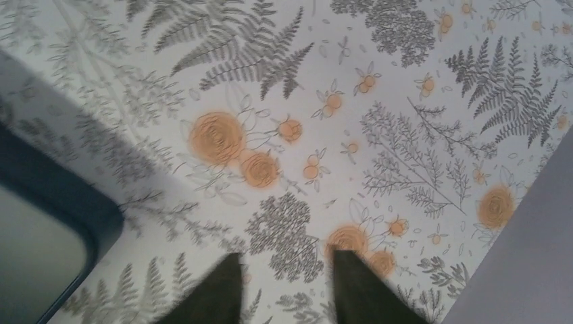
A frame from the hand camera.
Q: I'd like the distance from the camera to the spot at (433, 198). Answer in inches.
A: 11.0 inches or so.
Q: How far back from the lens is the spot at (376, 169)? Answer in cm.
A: Its depth is about 25.8 centimeters.
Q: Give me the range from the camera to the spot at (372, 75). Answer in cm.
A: It's 24.7 centimeters away.
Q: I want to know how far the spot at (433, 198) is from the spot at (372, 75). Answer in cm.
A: About 13.3 centimeters.
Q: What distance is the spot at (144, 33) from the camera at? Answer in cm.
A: Around 19.8 centimeters.
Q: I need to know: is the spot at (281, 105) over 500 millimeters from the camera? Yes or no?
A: no
